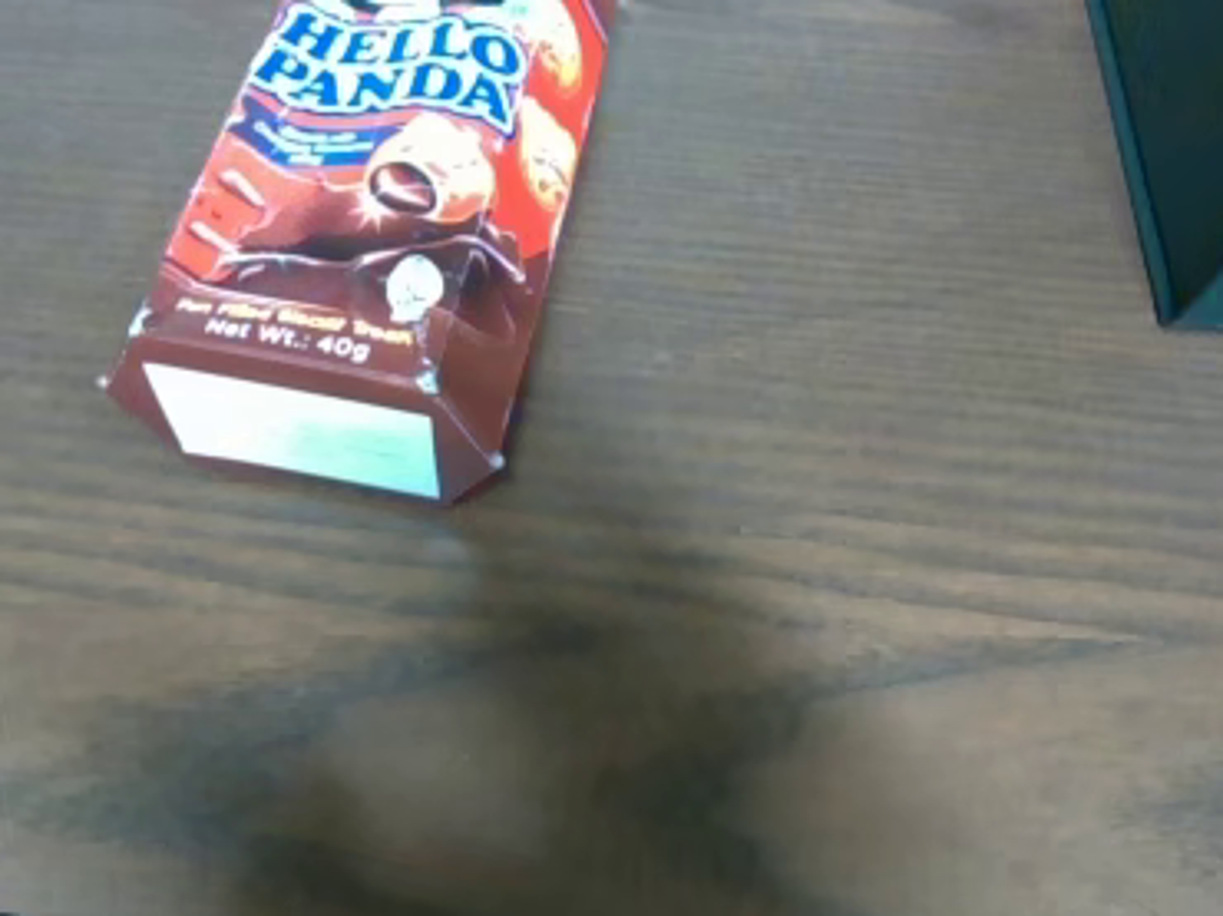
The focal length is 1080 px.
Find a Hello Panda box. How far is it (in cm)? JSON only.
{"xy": [381, 226], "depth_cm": 19.8}
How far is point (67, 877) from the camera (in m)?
0.192
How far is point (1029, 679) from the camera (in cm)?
21.5
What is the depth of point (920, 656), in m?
0.216
